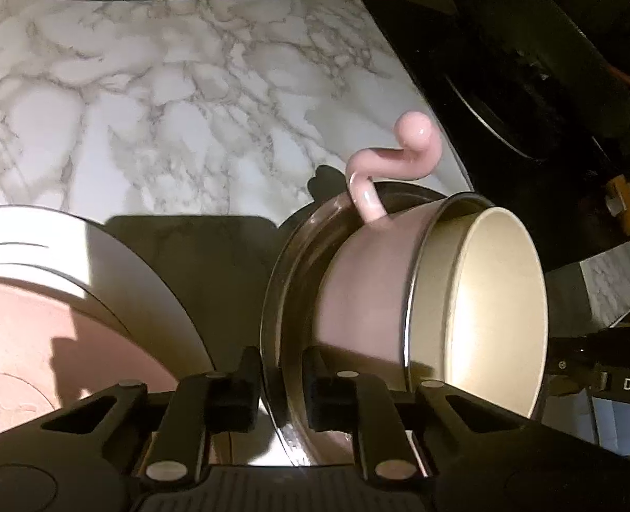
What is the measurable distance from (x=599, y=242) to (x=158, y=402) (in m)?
0.539

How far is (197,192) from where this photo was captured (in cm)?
22.2

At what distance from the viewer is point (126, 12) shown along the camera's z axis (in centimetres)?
26.1

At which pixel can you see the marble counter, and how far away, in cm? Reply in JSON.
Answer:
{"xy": [130, 88], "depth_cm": 23.2}

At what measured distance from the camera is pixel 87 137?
20.6 cm

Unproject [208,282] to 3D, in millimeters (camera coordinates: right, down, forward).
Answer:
(-57, 14, 205)

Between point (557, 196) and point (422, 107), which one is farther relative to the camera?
point (557, 196)

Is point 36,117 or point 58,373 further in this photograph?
point 36,117

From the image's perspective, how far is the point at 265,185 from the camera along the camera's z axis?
0.243 m

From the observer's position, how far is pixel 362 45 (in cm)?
36.2

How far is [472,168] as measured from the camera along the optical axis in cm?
33.8

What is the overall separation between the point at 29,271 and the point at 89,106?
12.9 cm

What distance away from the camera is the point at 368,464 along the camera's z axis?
61mm

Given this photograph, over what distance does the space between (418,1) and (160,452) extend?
631 millimetres

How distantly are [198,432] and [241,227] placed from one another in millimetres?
166

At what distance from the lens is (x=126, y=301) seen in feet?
0.509

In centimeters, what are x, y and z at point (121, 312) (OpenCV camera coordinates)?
(-8.4, 2.5, 15.5)

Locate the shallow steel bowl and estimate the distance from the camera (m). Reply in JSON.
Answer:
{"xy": [286, 276], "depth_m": 0.154}

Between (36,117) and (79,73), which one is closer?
(36,117)
